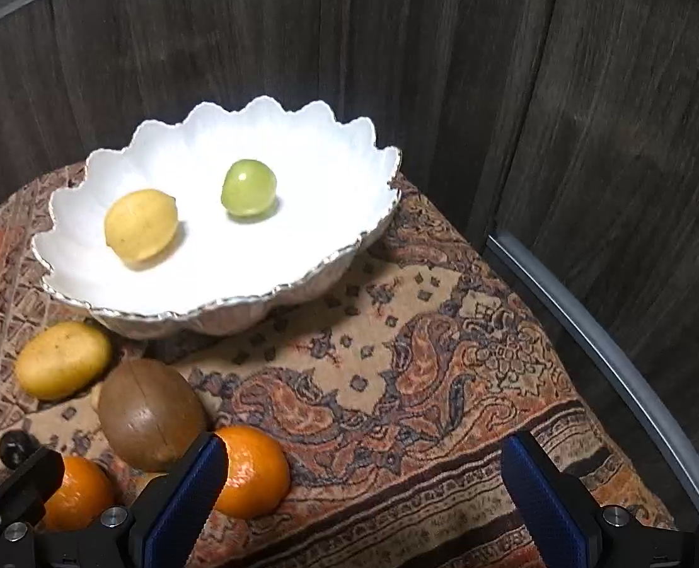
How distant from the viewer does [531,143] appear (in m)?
0.329

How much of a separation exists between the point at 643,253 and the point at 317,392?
0.904 feet

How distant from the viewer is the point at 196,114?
353mm

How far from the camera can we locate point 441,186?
1.566 ft

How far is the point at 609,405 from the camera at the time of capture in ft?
1.037

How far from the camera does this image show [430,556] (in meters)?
0.149

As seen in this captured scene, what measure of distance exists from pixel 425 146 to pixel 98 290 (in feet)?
1.339

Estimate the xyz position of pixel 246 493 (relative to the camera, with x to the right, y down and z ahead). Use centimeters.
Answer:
(-4.7, 9.1, 14.9)

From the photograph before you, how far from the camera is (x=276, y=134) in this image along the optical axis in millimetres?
362

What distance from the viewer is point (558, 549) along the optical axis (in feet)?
0.204

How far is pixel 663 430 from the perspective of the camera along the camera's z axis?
0.833 ft

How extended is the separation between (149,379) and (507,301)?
0.237m

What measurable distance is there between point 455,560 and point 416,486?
0.146 feet

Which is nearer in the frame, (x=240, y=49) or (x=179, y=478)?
(x=179, y=478)

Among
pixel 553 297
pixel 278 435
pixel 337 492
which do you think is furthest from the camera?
pixel 553 297

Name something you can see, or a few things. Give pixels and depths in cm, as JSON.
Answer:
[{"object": "mango", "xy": [63, 360], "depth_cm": 19.4}, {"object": "green apple", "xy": [248, 188], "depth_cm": 29.1}, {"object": "orange", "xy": [251, 474], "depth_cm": 15.2}, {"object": "kiwi", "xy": [150, 414], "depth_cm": 15.4}, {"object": "patterned cloth", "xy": [421, 373], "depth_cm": 22.5}, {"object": "white scalloped bowl", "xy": [333, 190], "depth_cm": 32.1}]

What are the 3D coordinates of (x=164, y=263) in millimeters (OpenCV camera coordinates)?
(-145, -19, 282)

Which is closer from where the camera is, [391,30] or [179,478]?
[179,478]
